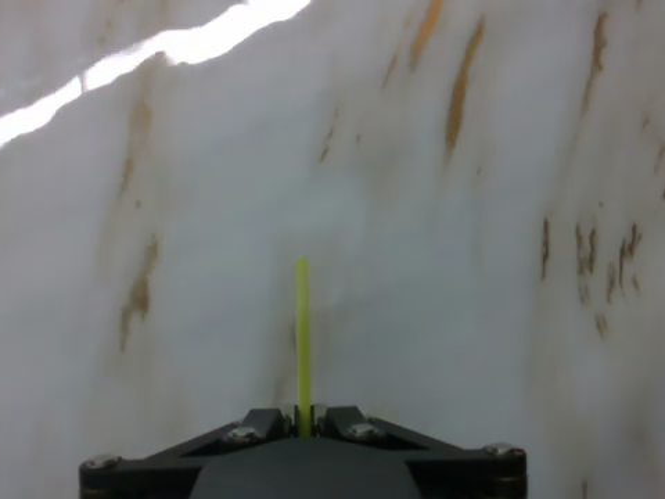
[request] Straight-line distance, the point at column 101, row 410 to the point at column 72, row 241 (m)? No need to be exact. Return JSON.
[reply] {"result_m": 0.08}
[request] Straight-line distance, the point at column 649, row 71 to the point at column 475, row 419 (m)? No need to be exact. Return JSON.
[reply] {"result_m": 0.19}
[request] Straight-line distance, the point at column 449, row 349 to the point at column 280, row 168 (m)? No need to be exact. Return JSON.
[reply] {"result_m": 0.12}
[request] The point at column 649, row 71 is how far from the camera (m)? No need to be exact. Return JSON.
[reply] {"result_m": 0.31}
